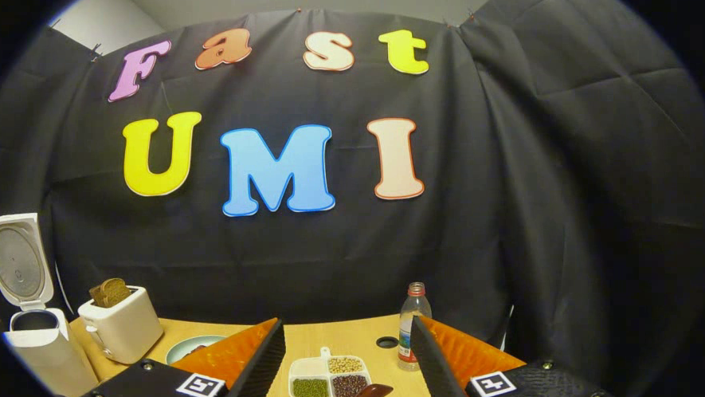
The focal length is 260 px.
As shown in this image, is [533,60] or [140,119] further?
[140,119]

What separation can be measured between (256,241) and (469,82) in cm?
99.3

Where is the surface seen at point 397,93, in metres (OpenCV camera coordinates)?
(0.164, -0.437, 0.865)

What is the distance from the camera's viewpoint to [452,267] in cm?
77.9

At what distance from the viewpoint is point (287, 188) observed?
777 millimetres

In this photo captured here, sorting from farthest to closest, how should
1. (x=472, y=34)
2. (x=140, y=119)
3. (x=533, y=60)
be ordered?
(x=472, y=34) > (x=140, y=119) > (x=533, y=60)

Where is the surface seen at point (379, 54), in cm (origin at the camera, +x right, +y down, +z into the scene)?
(11.1, -66.1, 88.6)

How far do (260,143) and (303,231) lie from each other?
0.35m

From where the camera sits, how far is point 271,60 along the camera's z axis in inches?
31.69

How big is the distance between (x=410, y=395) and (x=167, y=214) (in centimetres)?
87.3

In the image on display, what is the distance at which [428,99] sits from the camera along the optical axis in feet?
2.88

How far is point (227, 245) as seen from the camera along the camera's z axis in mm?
721

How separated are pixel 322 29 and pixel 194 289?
1.24 m

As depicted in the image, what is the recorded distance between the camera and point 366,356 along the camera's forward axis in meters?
0.47

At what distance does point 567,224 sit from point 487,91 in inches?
23.40

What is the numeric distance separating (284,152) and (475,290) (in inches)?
30.94

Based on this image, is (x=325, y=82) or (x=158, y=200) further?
(x=325, y=82)

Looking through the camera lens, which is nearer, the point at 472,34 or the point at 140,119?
the point at 140,119

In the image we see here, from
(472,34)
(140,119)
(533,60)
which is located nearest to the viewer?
(533,60)

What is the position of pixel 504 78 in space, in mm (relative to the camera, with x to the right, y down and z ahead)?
(549, -502, 717)

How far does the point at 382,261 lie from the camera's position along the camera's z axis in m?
0.79

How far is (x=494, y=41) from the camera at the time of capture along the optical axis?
2.446 feet

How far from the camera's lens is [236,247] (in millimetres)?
726
